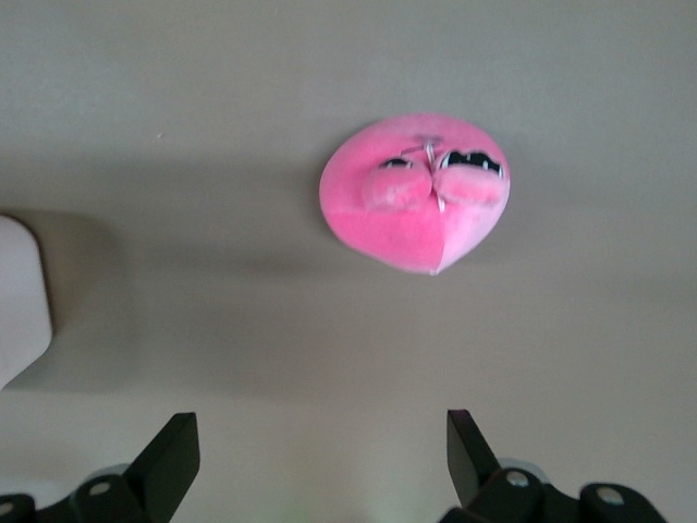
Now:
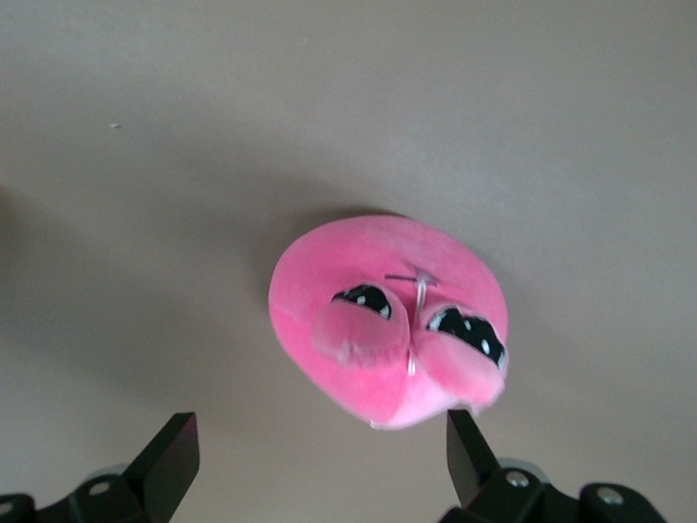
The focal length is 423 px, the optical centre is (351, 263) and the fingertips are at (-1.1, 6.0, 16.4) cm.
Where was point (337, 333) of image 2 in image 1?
[381, 185]
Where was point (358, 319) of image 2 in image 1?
[392, 173]
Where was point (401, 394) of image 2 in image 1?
[441, 230]
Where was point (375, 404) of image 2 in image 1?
[427, 247]
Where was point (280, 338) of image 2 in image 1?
[342, 236]
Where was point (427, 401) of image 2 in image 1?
[462, 227]
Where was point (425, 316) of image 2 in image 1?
[437, 163]
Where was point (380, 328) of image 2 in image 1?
[409, 173]
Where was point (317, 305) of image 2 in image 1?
[364, 189]
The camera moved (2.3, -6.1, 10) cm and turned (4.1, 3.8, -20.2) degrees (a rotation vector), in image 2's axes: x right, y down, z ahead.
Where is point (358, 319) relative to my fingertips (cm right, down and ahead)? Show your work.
Match in image 1: (392, 173)
Lens distortion: small
With the camera's turn undone = (392, 173) rotated by (-4.1, -3.8, 20.2) degrees = (387, 218)
Shift in y = 218 - 319 = -101 px
Pixels from centre = 218 - 263 = -45 px
Depth = (focal length · move down - pixels from centre · move ahead) / shift = (423 · (-6.1) - (-45) · 10) / (-101) = (-2580.3 - (-450)) / (-101) = -2130.3 / (-101) = 21.1 cm
Right of the camera = (x - centre x) · depth / focal length = (358 - 351) · 21.1 / 423 = 0.3 cm
Down from the camera = (y - centre y) · depth / focal length = (319 - 263) · 21.1 / 423 = 2.8 cm
From the fingertips = (right, down, depth) - fingertips = (0.3, 2.8, 21.1) - (-1.1, 6.0, 16.4) = (1.4, -3.2, 4.7) cm
If I closed now, would that point be between the fingertips? no
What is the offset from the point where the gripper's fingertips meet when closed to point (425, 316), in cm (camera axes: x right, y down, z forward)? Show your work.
Match in image 1: (437, 163)
Lens distortion: small
With the camera's turn undone = (437, 163) rotated by (-4.1, -3.8, 20.2) degrees = (431, 225)
Shift in y = 225 - 316 = -91 px
Pixels from centre = 225 - 263 = -38 px
Depth = (focal length · move down - pixels from centre · move ahead) / shift = (423 · (-6.1) - (-38) · 10) / (-91) = (-2580.3 - (-380)) / (-91) = -2200.3 / (-91) = 24.2 cm
Right of the camera = (x - centre x) · depth / focal length = (425 - 351) · 24.2 / 423 = 4.2 cm
Down from the camera = (y - centre y) · depth / focal length = (316 - 263) · 24.2 / 423 = 3.0 cm
From the fingertips = (right, down, depth) - fingertips = (4.2, 3.0, 24.2) - (-1.1, 6.0, 16.4) = (5.3, -3.0, 7.8) cm
If I closed now, would that point be between the fingertips? no
